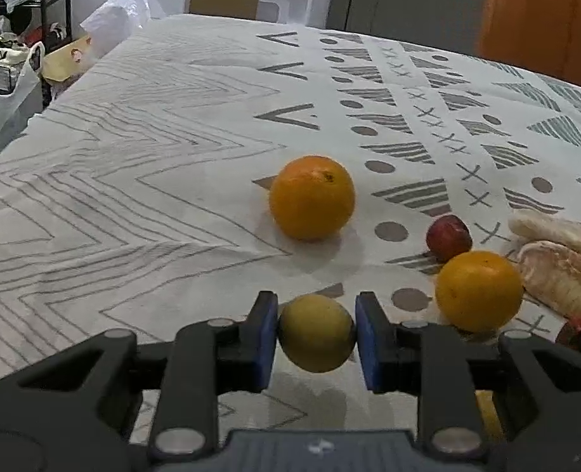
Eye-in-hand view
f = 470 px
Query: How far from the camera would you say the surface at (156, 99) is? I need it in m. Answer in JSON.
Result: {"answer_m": 0.317}
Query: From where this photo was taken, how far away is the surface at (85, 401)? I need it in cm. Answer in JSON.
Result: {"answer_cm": 6.9}
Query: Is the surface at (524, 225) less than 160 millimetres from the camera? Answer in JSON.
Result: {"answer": false}
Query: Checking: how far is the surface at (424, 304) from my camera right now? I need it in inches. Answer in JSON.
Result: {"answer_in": 8.4}
